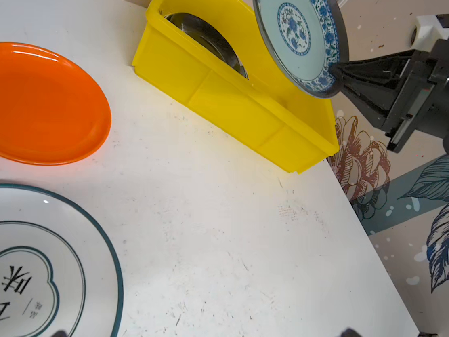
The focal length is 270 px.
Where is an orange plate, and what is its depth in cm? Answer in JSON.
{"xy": [23, 99], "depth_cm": 29.6}
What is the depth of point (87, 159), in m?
0.313
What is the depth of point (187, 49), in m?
0.362
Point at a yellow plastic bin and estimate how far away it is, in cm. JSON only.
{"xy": [275, 119], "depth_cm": 43.3}
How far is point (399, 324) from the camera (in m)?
0.515
